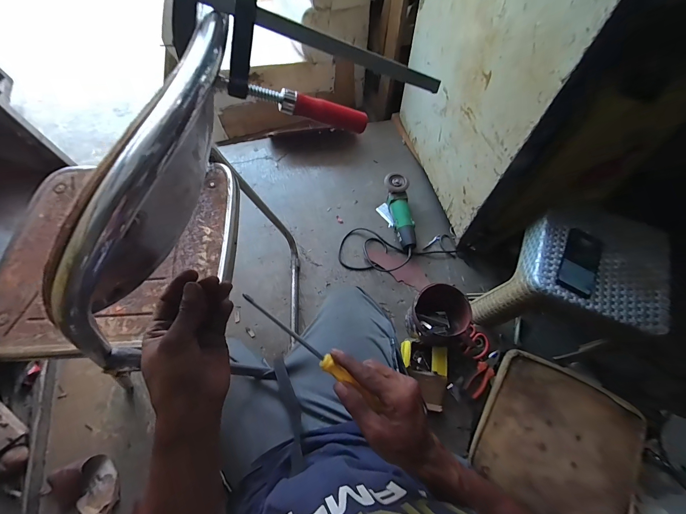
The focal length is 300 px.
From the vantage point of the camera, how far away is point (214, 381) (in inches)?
11.95

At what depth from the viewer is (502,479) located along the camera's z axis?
0.713 meters

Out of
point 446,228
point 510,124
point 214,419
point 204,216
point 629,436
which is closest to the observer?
point 214,419

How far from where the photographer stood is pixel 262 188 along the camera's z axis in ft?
3.530

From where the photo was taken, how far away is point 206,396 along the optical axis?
11.57 inches

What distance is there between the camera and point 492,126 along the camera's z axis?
2.232 ft

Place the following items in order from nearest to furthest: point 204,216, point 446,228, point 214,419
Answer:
point 214,419
point 204,216
point 446,228

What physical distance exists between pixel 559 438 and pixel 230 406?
0.777m

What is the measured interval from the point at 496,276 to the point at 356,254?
0.448 meters

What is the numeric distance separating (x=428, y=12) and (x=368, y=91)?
1.830 feet

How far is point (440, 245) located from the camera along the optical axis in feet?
3.295

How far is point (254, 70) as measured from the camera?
1.162 m

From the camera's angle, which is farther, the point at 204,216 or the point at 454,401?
the point at 454,401

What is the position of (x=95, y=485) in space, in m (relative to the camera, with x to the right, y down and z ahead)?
(-0.582, 0.537, 0.701)

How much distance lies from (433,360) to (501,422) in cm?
22.2

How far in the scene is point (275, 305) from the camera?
900 mm

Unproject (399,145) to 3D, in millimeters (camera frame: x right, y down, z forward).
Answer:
(223, -439, 1171)

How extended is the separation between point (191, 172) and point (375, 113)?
1.281 m

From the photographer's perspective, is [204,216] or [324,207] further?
[324,207]

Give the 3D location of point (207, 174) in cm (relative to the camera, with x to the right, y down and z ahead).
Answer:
(-26.9, -16.4, 59.3)

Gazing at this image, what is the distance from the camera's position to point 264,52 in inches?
44.45

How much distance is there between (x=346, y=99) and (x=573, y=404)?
1.380 m

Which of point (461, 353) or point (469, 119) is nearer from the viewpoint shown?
point (469, 119)
